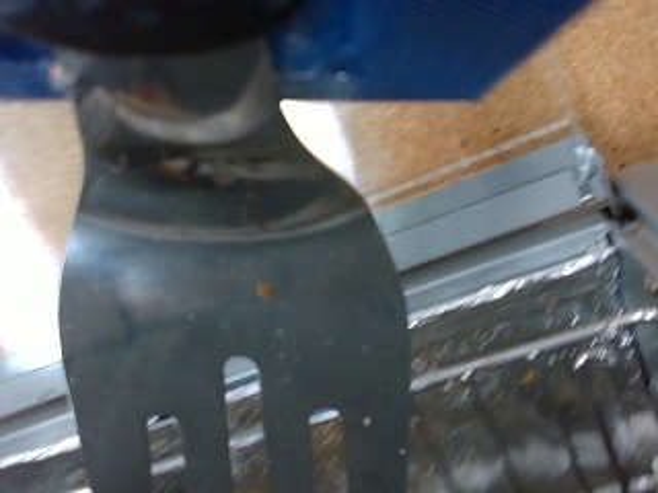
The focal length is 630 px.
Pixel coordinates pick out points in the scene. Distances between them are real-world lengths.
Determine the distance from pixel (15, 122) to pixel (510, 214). It's about 22.5 centimeters.
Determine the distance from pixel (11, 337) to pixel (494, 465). It's about 23.0 centimeters.
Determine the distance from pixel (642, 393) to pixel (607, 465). It's about 3.4 centimeters.
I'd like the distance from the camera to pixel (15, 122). 29.0 centimeters from the camera.
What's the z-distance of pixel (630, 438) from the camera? The depth is 25.1 centimeters.
